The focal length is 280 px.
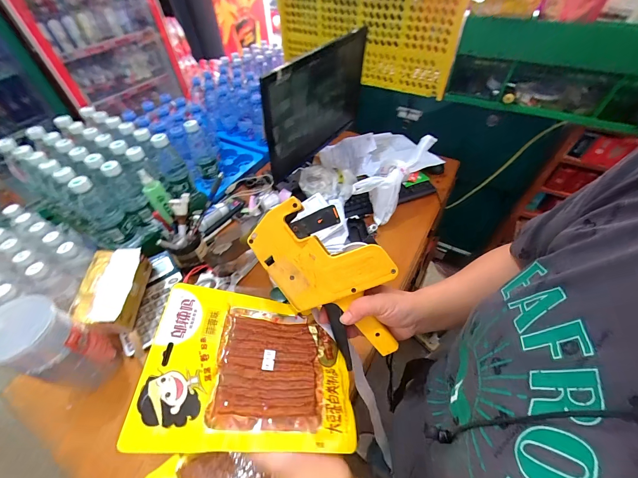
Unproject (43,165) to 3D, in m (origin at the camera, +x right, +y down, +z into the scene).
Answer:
(-0.596, -0.160, 0.615)

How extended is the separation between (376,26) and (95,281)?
1.044 m

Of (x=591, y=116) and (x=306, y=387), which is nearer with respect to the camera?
(x=306, y=387)

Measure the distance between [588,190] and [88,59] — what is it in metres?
2.332

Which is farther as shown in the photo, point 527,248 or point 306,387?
point 527,248

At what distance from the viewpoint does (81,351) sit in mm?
475

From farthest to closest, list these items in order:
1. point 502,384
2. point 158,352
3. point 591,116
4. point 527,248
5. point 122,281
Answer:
point 591,116, point 122,281, point 527,248, point 158,352, point 502,384

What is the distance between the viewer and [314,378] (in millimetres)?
321

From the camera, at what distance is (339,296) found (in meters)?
0.335

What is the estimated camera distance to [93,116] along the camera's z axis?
761 mm

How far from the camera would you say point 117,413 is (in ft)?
1.667

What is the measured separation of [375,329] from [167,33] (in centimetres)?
238.2

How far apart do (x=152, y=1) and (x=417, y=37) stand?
68.17 inches

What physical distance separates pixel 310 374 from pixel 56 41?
7.017 feet

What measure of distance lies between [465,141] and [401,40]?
426mm

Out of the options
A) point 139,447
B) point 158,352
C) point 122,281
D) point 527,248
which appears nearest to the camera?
point 139,447

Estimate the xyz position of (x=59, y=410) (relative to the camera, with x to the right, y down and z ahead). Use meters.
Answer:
(-0.470, 0.310, 0.515)

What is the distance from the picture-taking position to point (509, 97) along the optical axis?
825 millimetres

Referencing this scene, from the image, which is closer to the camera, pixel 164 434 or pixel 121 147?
pixel 164 434

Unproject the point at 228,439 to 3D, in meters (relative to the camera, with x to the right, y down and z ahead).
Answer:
(-0.087, 0.191, 0.272)

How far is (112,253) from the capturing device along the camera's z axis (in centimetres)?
60.3

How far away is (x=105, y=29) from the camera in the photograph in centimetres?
170.9

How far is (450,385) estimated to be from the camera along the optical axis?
31.7cm
